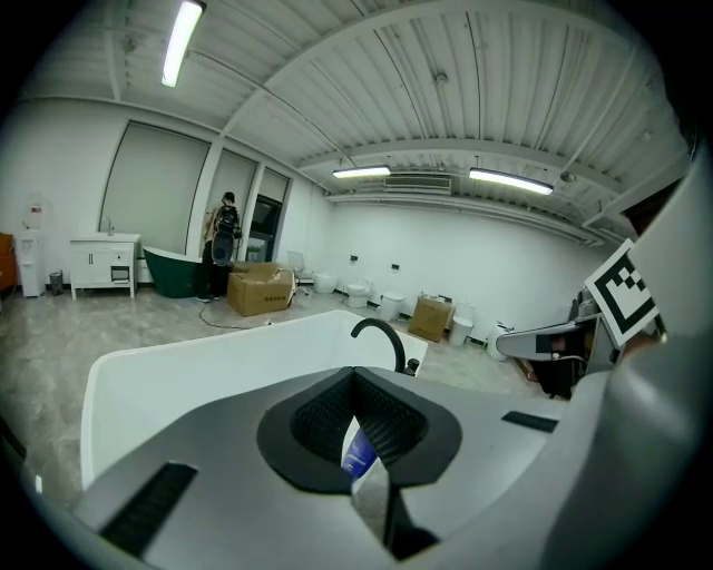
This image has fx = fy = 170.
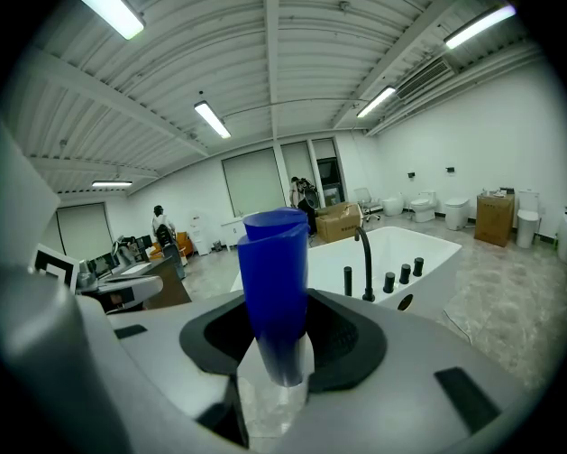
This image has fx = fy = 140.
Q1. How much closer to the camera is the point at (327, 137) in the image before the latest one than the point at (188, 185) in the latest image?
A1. 1.64 metres

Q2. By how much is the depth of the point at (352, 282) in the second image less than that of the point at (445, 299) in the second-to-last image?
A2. 1.91 metres

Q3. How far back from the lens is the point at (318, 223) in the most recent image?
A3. About 2.79 metres

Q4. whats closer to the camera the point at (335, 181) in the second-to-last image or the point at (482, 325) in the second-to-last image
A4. The point at (482, 325) in the second-to-last image

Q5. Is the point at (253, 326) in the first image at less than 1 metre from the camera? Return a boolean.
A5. False

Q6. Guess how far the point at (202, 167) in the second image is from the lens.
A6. About 3.50 metres

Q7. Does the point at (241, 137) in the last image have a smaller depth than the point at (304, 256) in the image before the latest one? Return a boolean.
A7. True

